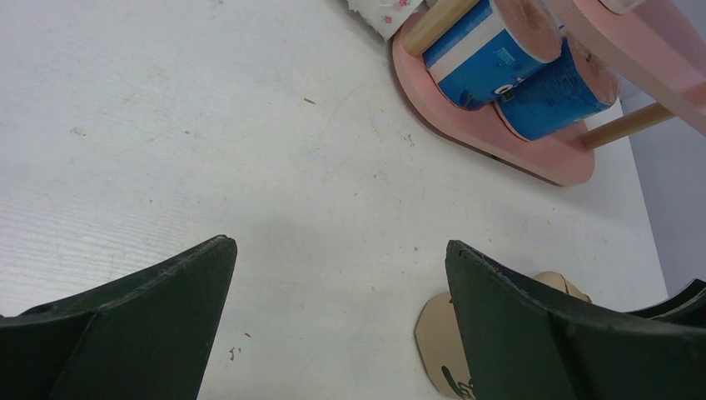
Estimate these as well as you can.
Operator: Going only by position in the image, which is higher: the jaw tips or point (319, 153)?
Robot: point (319, 153)
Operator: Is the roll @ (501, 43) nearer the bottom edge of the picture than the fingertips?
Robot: no
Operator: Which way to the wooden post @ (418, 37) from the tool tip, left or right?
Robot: right
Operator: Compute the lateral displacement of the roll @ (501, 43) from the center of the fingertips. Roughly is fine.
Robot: 0.15 m right
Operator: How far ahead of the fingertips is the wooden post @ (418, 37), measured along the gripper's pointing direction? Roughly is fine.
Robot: 0.31 m
